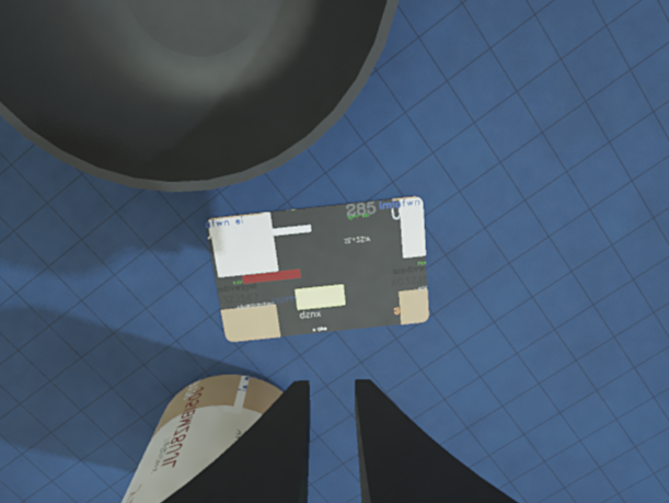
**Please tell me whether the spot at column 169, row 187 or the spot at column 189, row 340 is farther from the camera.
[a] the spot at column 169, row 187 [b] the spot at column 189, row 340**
b

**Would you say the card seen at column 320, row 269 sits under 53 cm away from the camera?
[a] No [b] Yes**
b

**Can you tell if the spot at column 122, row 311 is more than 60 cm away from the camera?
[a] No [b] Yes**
a

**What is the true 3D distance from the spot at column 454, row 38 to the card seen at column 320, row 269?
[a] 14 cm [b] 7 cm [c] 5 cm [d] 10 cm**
d

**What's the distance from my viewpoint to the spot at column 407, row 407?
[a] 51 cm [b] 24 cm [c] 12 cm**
b

